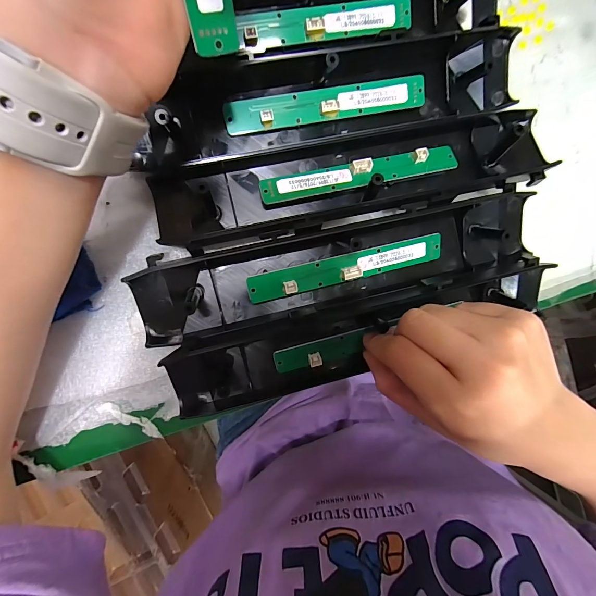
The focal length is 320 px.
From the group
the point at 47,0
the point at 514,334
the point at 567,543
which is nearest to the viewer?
the point at 47,0

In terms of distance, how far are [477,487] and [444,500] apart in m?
0.03

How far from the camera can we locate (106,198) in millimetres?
206

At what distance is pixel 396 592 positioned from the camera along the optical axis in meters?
0.16

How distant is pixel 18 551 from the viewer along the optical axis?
159 millimetres

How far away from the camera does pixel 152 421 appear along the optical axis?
0.22 m

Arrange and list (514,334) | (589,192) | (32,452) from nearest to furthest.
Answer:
(514,334)
(32,452)
(589,192)

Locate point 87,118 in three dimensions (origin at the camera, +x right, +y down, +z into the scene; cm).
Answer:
(-5.9, -5.0, 9.0)

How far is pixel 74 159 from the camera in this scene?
9.4 cm

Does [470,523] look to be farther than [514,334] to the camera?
Yes

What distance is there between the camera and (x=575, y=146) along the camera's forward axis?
251 millimetres

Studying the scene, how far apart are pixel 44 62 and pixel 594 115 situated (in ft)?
1.16

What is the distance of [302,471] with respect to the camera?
0.25 meters

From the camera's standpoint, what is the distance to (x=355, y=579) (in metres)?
0.17

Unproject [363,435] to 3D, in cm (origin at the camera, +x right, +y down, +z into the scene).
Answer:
(5.8, 12.0, 28.0)

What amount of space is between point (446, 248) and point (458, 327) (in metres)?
0.09

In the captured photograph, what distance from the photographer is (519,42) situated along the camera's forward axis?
0.24 m

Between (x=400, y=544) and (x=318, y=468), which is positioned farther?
(x=318, y=468)

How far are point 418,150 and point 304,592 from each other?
0.27m

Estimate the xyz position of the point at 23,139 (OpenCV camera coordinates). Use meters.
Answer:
(-0.071, -0.041, 0.083)

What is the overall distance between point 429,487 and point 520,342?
0.12m

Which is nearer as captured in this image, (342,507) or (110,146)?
(110,146)

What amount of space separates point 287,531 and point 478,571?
10.2 centimetres
